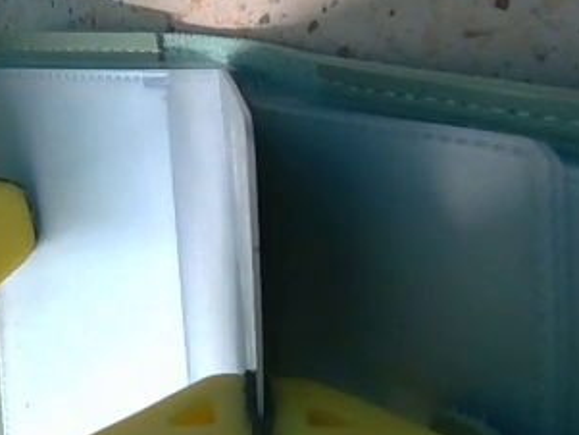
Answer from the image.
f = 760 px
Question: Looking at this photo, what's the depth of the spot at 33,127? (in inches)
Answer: Depth: 5.8 in.

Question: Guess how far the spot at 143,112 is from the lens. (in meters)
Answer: Somewhere near 0.133 m.

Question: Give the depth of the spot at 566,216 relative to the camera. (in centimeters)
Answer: It's 8.2 cm away.

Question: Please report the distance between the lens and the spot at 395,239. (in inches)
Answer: 3.9 in, roughly.

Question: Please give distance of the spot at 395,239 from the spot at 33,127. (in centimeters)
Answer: I'd say 8.4 cm.

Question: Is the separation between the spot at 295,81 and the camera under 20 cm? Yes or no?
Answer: yes

